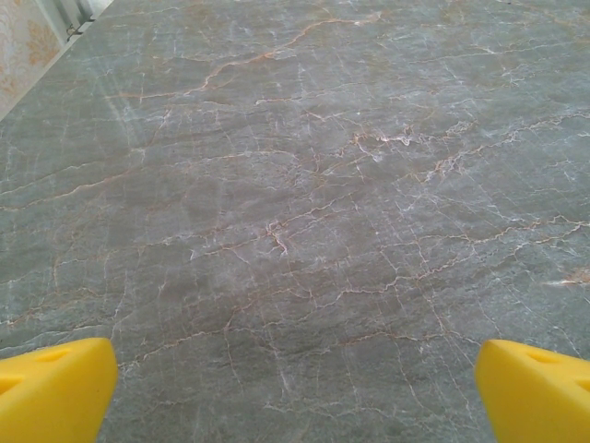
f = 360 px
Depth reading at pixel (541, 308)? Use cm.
16.4 centimetres
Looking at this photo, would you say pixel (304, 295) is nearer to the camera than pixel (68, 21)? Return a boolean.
True
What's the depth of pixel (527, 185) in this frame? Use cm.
20.7 centimetres
